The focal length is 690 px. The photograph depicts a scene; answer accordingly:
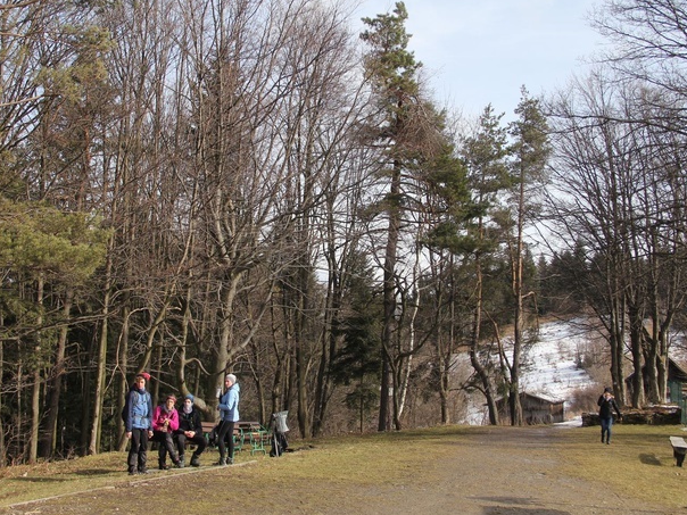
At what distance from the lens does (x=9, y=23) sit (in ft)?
42.1

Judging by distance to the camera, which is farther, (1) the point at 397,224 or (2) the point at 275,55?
(1) the point at 397,224

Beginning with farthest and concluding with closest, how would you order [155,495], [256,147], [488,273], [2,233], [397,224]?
1. [488,273]
2. [397,224]
3. [256,147]
4. [2,233]
5. [155,495]

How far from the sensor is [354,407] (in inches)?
1595

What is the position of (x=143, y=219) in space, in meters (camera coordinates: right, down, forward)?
(-5.82, -1.10, 19.95)

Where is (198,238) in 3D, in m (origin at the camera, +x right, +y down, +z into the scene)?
(-3.91, -0.52, 18.49)

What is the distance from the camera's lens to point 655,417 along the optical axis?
86.2 feet

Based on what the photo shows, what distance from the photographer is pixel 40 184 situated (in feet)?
60.2

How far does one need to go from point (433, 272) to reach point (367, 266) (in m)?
5.30

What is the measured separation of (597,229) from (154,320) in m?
15.5

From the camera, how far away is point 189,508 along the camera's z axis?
8.11 metres

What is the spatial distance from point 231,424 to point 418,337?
25151 millimetres

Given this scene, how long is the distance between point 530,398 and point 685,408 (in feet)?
115

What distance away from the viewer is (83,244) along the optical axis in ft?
36.6

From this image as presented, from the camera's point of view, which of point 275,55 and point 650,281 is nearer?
point 275,55

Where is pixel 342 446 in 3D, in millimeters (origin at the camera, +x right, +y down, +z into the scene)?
(-20, 4847, 17835)

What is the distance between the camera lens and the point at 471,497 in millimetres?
9699

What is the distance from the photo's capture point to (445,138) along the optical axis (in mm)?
27196

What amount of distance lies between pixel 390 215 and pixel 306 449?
35.4 ft

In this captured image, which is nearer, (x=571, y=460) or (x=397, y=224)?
(x=571, y=460)

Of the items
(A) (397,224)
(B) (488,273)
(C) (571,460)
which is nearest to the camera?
(C) (571,460)

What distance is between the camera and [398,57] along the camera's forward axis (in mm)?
26199

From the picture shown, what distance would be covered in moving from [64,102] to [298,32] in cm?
612
